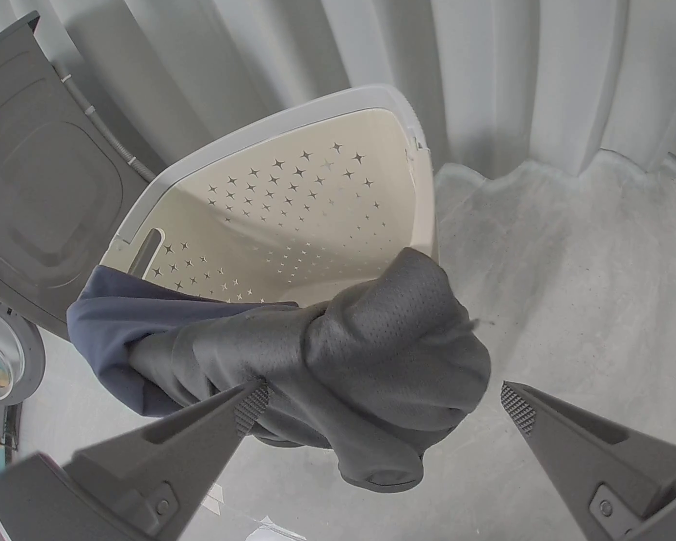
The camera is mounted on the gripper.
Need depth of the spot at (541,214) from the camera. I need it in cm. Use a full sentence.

From where the picture was taken, the spot at (541,214) is about 42.6 cm away.

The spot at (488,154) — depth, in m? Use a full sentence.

The spot at (488,154) is at a depth of 0.456 m.

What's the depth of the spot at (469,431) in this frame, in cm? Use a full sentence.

Seen from the camera, the spot at (469,431) lies at a depth of 30.5 cm.

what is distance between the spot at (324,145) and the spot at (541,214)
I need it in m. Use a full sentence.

Measured in 3D, the distance from the spot at (324,145) to the spot at (541,214) is 0.477 m.

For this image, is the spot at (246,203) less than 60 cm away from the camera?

yes

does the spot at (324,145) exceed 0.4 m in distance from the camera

no

